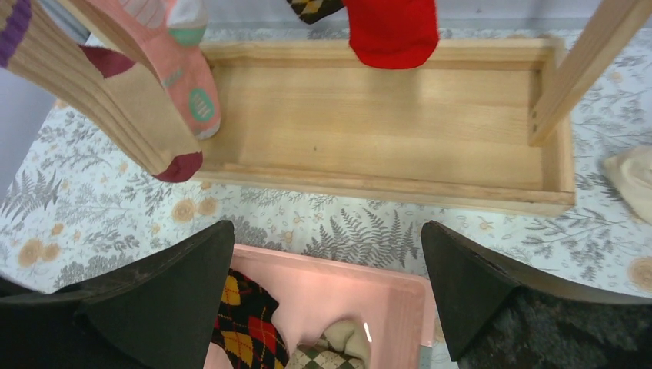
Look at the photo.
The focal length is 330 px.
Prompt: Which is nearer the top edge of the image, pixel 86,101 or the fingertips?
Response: Pixel 86,101

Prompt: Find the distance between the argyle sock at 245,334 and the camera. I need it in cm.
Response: Approximately 39.4 cm

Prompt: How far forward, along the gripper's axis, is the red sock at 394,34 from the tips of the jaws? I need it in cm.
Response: Approximately 20.8 cm

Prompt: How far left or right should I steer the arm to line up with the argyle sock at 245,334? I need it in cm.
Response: Left by 9.9 cm

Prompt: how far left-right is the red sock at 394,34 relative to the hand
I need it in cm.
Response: Right by 5.8 cm

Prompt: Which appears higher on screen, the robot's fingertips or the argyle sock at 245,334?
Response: The robot's fingertips

